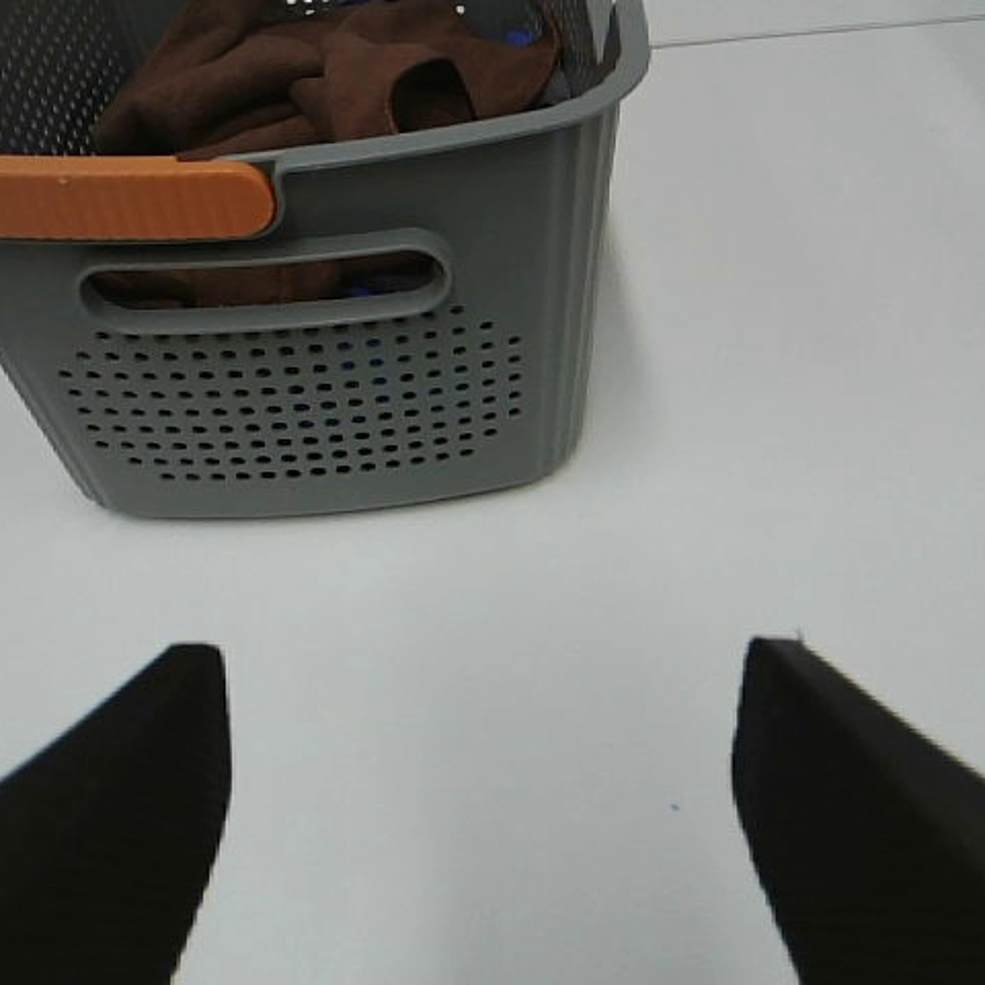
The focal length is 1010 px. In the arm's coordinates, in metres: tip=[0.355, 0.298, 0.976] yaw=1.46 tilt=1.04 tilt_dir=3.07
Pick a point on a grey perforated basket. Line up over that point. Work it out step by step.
Grey perforated basket: at (341, 392)
Going straight down, the gripper lands: below the image
Error right in the image ~ -0.057 m
Error up in the image ~ 0.203 m
Image right, in the arm's axes = (cos(yaw), sin(yaw)) = (cos(1.46), sin(1.46)) = (0.111, 0.994)
Image up, in the arm's axes = (-sin(yaw), cos(yaw)) = (-0.994, 0.111)
Move = error right * image right + error up * image up = -0.057 * (0.111, 0.994) + 0.203 * (-0.994, 0.111) = (-0.208, -0.034) m
Goal = tip + move = (0.355, 0.298) + (-0.208, -0.034) = (0.147, 0.264) m
Distance to move = sqrt((-0.208)**2 + (-0.034)**2) = 0.211 m
Lined up to begin with (within 0.02 m)? 0.211 >= 0.02, so no
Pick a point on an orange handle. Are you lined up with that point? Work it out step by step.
Orange handle: at (54, 195)
Going straight down, the gripper lands: below the image
Error right in the image ~ -0.126 m
Error up in the image ~ 0.193 m
Image right, in the arm's axes = (cos(yaw), sin(yaw)) = (cos(1.46), sin(1.46)) = (0.111, 0.994)
Image up, in the arm's axes = (-sin(yaw), cos(yaw)) = (-0.994, 0.111)
Move = error right * image right + error up * image up = -0.126 * (0.111, 0.994) + 0.193 * (-0.994, 0.111) = (-0.206, -0.104) m
Goal = tip + move = (0.355, 0.298) + (-0.206, -0.104) = (0.149, 0.194) m
Distance to move = sqrt((-0.206)**2 + (-0.104)**2) = 0.231 m
Lined up (within 0.02 m)? 0.231 >= 0.02, so no
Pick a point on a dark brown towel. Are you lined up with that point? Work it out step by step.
Dark brown towel: at (329, 85)
Going straight down, the gripper lands: below the image
Error right in the image ~ -0.063 m
Error up in the image ~ 0.315 m
Image right, in the arm's axes = (cos(yaw), sin(yaw)) = (cos(1.46), sin(1.46)) = (0.111, 0.994)
Image up, in the arm's axes = (-sin(yaw), cos(yaw)) = (-0.994, 0.111)
Move = error right * image right + error up * image up = -0.063 * (0.111, 0.994) + 0.315 * (-0.994, 0.111) = (-0.320, -0.028) m
Goal = tip + move = (0.355, 0.298) + (-0.320, -0.028) = (0.035, 0.270) m
Distance to move = sqrt((-0.320)**2 + (-0.028)**2) = 0.321 m
Lined up (within 0.02 m)? 0.321 >= 0.02, so no
